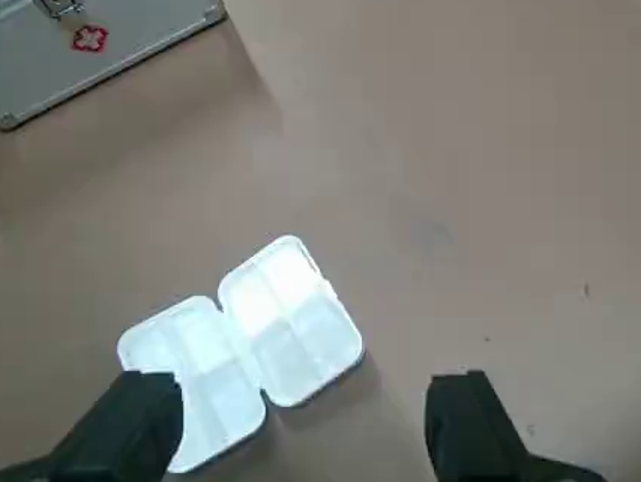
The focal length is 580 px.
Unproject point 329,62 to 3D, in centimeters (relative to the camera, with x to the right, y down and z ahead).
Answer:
(0.8, -16.4, 52.3)

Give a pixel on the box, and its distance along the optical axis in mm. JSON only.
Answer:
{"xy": [243, 346], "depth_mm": 418}

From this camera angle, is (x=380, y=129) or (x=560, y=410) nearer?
(x=560, y=410)

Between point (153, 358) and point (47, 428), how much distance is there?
0.320ft

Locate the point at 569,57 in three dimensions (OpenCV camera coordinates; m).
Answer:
(0.212, -0.156, 0.476)

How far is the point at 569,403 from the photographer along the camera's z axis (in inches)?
14.73

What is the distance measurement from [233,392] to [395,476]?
120 mm

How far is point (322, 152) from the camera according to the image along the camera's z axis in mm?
486

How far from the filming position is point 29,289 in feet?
1.601

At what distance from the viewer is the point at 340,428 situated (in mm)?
397

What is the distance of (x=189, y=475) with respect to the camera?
0.404m

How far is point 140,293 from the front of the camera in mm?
466

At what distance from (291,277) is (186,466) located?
5.59 inches

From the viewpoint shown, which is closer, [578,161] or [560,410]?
[560,410]

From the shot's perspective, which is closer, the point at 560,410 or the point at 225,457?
the point at 560,410

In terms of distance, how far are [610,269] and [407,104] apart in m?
0.208

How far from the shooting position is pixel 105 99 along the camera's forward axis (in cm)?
55.7

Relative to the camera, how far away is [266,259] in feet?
1.431
